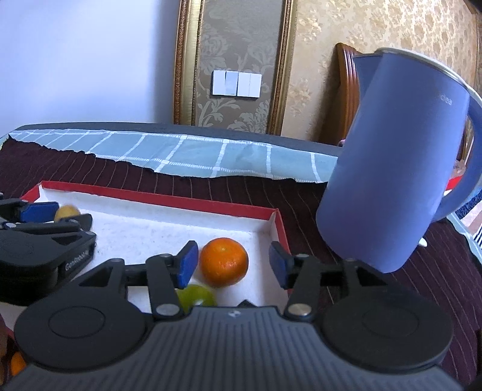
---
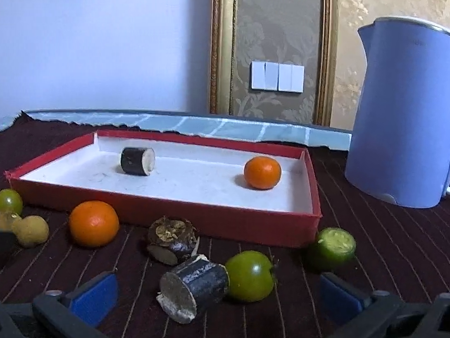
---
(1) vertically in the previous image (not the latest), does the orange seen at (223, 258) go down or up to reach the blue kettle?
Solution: up
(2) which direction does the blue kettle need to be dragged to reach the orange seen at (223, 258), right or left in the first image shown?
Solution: left
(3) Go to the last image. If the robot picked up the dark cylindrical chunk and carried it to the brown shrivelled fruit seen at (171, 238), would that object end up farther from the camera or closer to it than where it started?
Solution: closer
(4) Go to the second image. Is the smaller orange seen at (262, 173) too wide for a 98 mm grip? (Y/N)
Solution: N
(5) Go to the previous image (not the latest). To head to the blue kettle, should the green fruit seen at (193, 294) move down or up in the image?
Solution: up
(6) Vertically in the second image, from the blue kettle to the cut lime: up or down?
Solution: down
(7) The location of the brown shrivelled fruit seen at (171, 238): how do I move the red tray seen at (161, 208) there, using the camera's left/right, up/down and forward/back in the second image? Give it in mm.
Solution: right: 12 mm, down: 21 mm, back: 24 mm
